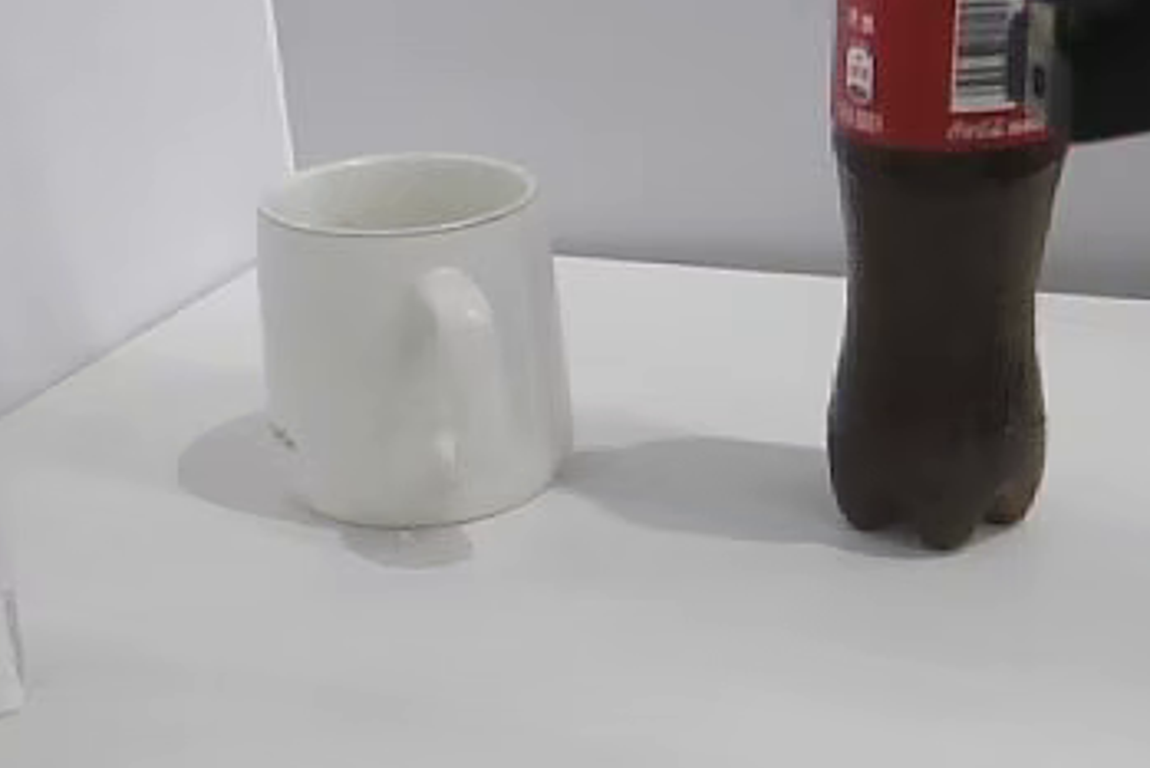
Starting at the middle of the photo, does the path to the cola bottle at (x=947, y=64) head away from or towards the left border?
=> away from
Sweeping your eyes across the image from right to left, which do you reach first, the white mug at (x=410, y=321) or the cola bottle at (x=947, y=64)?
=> the cola bottle
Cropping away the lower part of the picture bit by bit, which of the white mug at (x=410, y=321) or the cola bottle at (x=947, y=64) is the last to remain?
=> the cola bottle
